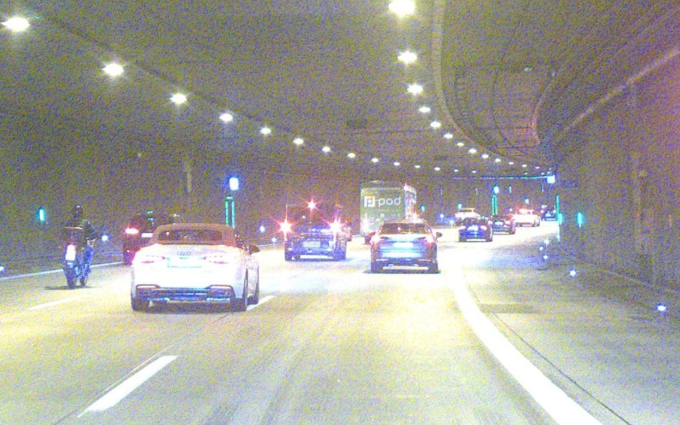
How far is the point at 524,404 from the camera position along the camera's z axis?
1674cm

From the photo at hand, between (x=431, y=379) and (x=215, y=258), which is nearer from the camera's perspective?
(x=431, y=379)

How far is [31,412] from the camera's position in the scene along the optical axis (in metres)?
15.6

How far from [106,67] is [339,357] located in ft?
90.8

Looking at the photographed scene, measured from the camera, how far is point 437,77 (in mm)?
55788

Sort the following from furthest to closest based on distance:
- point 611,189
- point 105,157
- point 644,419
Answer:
point 105,157 > point 611,189 > point 644,419

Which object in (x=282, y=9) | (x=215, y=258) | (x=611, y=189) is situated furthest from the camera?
(x=611, y=189)

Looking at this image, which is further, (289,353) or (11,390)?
(289,353)

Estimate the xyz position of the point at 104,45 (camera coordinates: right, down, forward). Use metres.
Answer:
(-4.83, -3.40, 42.63)

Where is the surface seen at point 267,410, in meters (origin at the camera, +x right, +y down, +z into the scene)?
(-0.56, 1.51, 15.95)

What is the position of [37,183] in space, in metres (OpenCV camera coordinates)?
(-8.62, -0.82, 59.19)

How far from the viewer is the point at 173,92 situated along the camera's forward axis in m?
58.3

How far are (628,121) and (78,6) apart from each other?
18.5 meters

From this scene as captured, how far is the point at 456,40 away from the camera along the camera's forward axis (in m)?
42.0

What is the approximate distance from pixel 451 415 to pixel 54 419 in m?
3.04

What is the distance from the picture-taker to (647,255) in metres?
45.1

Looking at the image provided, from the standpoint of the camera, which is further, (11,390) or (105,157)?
(105,157)

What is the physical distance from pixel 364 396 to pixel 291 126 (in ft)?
202

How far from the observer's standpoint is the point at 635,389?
1816 cm

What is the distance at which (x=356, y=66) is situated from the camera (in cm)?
5063

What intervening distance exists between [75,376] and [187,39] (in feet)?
75.0

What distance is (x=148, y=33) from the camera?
3996 cm

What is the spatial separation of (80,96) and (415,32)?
19.6m
